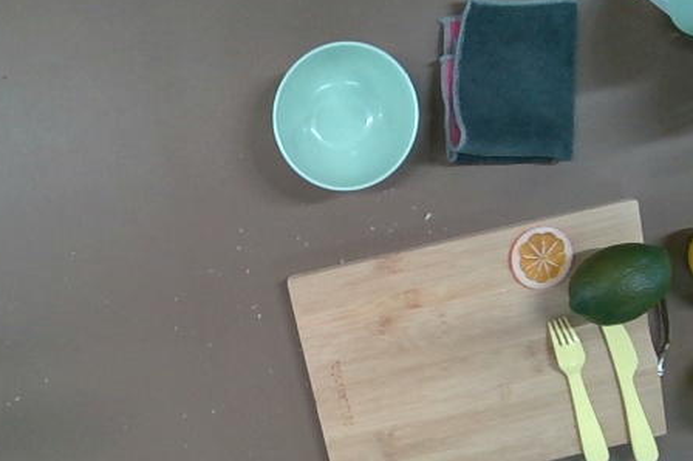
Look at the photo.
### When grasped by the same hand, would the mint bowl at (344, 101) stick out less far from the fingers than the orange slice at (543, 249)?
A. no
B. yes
A

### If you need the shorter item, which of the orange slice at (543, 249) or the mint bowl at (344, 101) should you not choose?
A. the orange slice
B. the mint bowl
B

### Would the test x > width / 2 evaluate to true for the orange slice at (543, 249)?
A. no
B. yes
B

